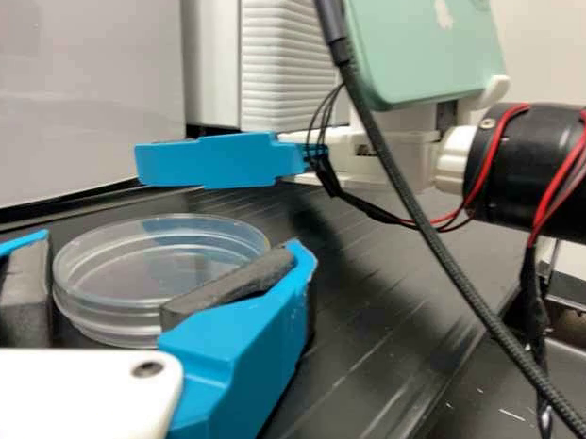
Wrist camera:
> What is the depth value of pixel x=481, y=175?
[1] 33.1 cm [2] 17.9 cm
2
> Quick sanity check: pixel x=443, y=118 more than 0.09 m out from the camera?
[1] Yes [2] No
1
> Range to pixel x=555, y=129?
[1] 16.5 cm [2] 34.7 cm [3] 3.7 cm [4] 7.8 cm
1
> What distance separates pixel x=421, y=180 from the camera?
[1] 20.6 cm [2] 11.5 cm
1
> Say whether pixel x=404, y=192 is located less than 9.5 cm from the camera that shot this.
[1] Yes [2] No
2
